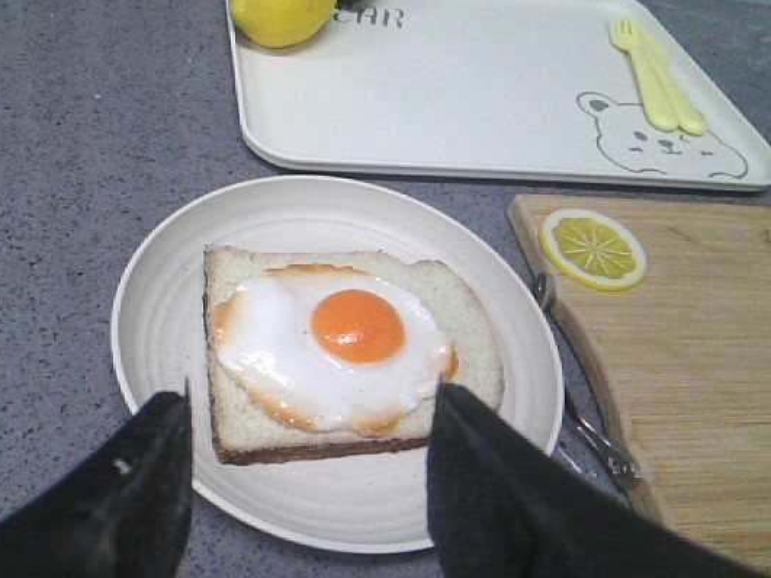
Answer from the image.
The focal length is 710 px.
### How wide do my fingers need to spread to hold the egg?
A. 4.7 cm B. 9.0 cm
B

